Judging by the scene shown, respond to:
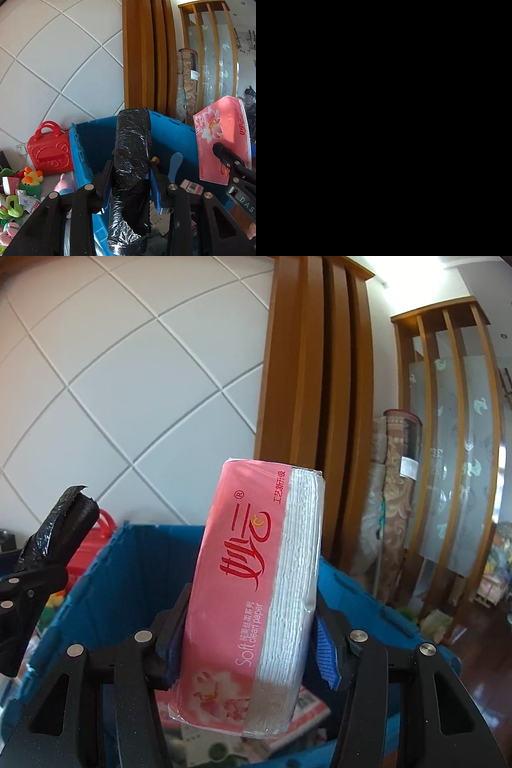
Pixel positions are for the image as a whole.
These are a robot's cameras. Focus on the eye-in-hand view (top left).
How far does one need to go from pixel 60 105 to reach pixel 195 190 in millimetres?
812

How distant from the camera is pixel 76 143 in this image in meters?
0.317

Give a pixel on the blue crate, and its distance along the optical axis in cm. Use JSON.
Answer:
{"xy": [169, 133], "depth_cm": 50.1}

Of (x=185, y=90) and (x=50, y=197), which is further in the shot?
(x=185, y=90)

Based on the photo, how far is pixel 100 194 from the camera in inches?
2.81

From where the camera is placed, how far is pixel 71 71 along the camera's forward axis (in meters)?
0.638

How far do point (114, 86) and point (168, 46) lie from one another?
57.4cm

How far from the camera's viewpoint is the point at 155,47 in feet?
2.475

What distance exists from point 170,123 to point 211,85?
1.050 m

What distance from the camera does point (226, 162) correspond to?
0.317ft

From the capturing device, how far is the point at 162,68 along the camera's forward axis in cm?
81.5

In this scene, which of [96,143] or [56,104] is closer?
[96,143]

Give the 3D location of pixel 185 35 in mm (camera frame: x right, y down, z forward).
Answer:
(682, -1131, 1031)

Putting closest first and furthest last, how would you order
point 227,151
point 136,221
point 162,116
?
point 136,221 < point 227,151 < point 162,116

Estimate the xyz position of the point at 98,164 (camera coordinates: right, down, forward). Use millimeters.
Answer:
(-153, 191, 598)

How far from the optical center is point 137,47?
69.7 centimetres

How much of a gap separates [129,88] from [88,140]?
17.18 inches

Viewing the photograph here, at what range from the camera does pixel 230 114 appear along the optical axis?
0.351ft
